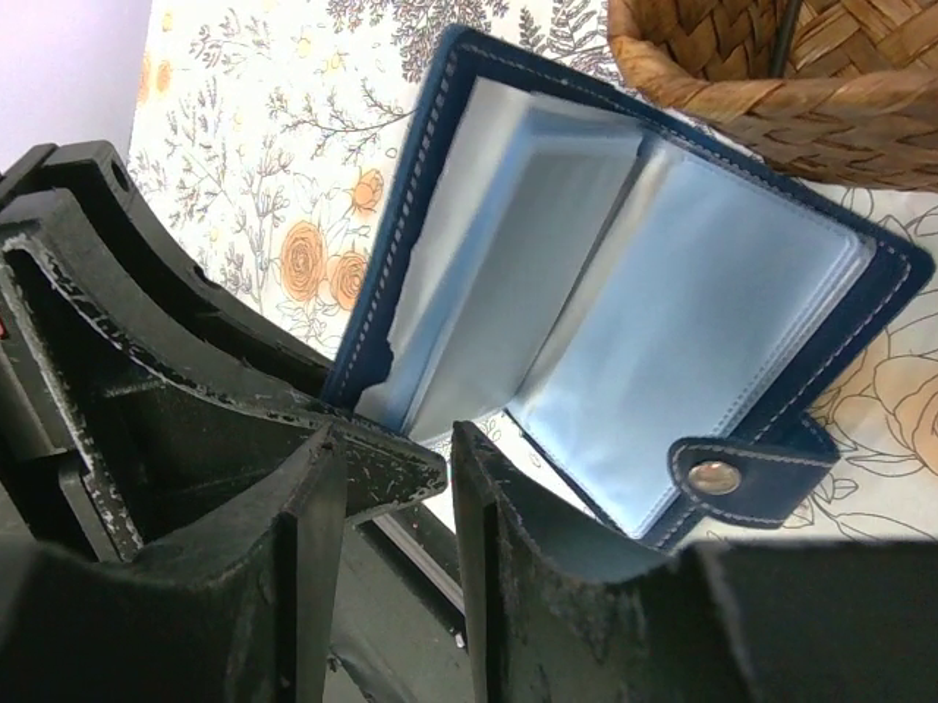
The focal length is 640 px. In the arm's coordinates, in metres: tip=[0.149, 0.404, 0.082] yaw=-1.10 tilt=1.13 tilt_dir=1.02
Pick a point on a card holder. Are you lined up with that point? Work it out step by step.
Card holder: pixel (595, 296)
Where the gripper would land if lowered vertically: (537, 422)
Gap right in the picture ≈ 0.022 m
Gap up in the picture ≈ 0.035 m
Picture right, in the arm's axes = (cos(yaw), sin(yaw)) = (cos(-1.10), sin(-1.10)) = (0.454, -0.891)
Picture up, in the arm's axes = (-sin(yaw), cos(yaw)) = (0.891, 0.454)
Move = gap right * picture right + gap up * picture up = 0.022 * (0.454, -0.891) + 0.035 * (0.891, 0.454) = (0.041, -0.004) m
Goal = tip + move = (0.149, 0.404) + (0.041, -0.004) = (0.190, 0.400) m
Length of the move = sqrt(0.041^2 + (-0.004)^2) = 0.041 m
Lined up (within 0.02 m)? 0.041 >= 0.02, so no
